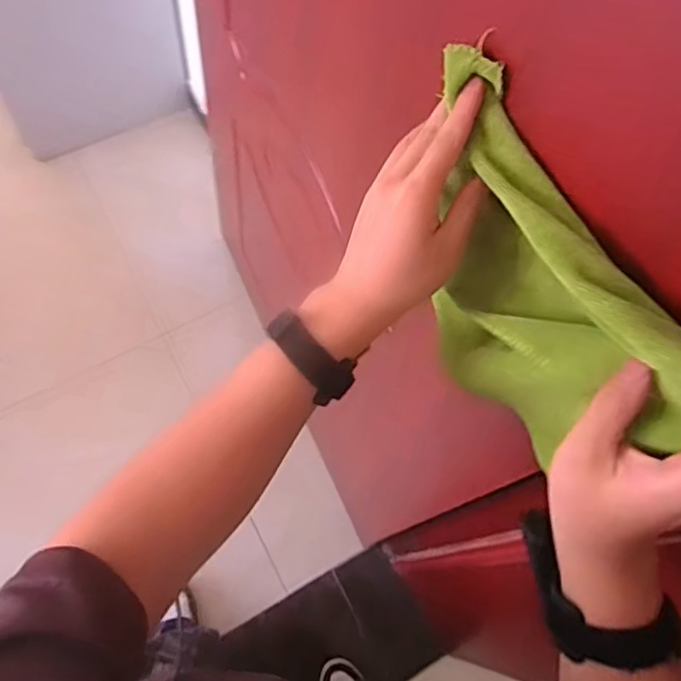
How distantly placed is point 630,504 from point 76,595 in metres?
0.284

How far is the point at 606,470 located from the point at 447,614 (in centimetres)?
119.8

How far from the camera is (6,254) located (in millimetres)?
1681

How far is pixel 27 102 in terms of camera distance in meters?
1.599

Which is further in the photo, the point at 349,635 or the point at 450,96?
the point at 349,635

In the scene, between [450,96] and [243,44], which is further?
[243,44]

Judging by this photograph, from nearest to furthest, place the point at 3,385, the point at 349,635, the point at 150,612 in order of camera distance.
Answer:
1. the point at 150,612
2. the point at 349,635
3. the point at 3,385

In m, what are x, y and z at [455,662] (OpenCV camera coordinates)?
(0.234, 0.675, 1.395)

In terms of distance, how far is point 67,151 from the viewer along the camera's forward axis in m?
1.732

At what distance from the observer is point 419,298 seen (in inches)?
15.30

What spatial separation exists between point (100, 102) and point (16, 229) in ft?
1.490

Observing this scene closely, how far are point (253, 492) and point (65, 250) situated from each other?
1.623 meters

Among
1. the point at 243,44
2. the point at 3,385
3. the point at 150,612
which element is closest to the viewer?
the point at 150,612

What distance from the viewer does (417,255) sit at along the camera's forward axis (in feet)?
1.236

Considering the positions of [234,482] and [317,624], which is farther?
[317,624]

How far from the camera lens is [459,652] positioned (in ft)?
4.595

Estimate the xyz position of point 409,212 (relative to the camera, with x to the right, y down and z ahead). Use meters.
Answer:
(0.040, -0.080, 0.370)

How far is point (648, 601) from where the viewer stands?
0.361 metres

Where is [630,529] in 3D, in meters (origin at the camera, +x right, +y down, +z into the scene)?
(0.145, 0.093, 0.334)

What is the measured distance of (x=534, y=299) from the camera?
40.9 centimetres

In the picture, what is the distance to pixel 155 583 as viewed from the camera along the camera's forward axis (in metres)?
0.362

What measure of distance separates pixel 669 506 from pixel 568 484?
0.164 feet

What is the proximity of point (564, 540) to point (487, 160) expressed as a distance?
224mm
